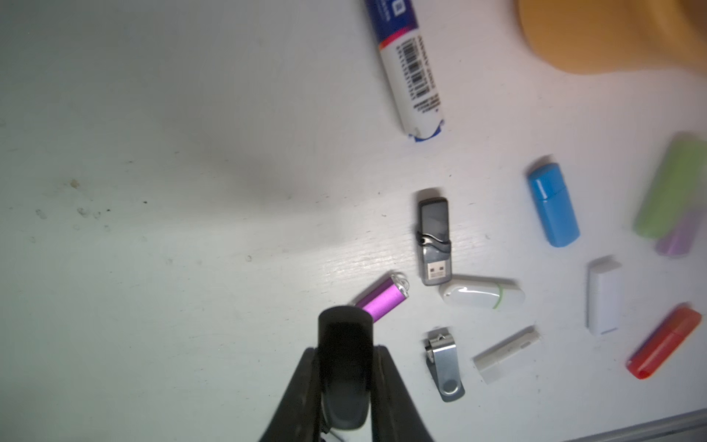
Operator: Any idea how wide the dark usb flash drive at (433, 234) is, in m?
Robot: 0.019
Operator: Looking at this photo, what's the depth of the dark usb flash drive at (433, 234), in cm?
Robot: 14.9
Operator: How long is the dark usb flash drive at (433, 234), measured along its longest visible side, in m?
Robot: 0.055
